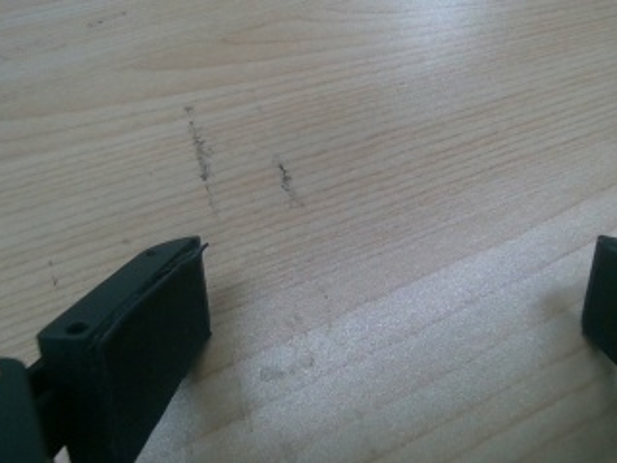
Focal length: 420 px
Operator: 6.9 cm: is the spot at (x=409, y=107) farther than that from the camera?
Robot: yes
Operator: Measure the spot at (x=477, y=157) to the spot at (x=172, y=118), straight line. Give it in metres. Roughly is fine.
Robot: Somewhere around 0.09 m.
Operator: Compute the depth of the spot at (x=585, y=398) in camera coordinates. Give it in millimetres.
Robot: It's roughly 85 mm from the lens.
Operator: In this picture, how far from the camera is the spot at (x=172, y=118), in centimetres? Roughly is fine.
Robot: 13 cm.
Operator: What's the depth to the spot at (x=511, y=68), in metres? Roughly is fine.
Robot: Looks like 0.13 m.
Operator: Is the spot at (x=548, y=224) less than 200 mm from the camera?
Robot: yes
